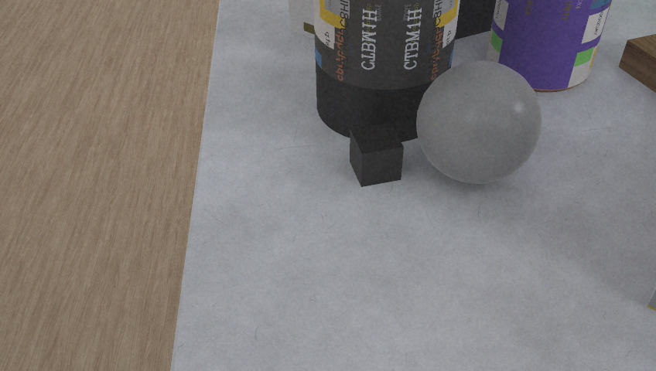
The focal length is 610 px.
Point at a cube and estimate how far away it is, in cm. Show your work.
Position in the image: (376, 154)
Opposite edges: (371, 125), (381, 182)
Size in the image = sqrt((381 - 371)^2 + (182 - 125)^2) = 58 px
True size ≈ 3.4 cm
Distance = focal length * true size / size in the image = 610 * 3.4 / 58 = 35.8 cm
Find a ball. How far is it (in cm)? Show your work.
Position in the image: (479, 122)
Opposite edges: (419, 142), (538, 102)
Size in the image = sqrt((538 - 419)^2 + (142 - 102)^2) = 126 px
True size ≈ 6.5 cm
Distance = focal length * true size / size in the image = 610 * 6.5 / 126 = 31.5 cm
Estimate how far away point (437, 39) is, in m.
0.35
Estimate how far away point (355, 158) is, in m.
0.35
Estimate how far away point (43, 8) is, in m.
2.64
